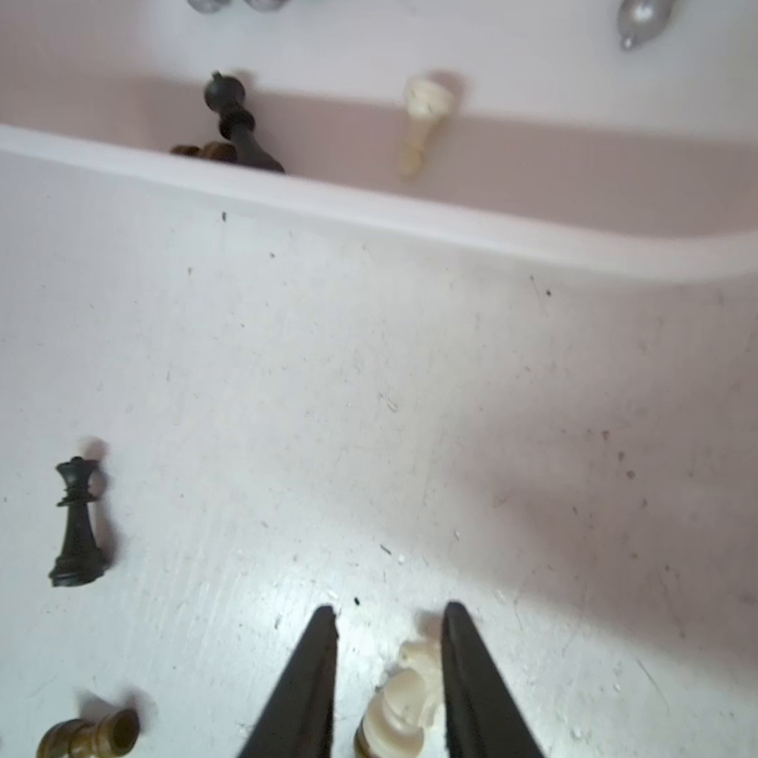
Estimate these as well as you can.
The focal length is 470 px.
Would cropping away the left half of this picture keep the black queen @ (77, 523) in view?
No
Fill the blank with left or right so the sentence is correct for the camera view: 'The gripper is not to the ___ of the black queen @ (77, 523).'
Left
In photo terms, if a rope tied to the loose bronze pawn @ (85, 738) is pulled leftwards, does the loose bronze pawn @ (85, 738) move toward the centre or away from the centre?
Away from the centre
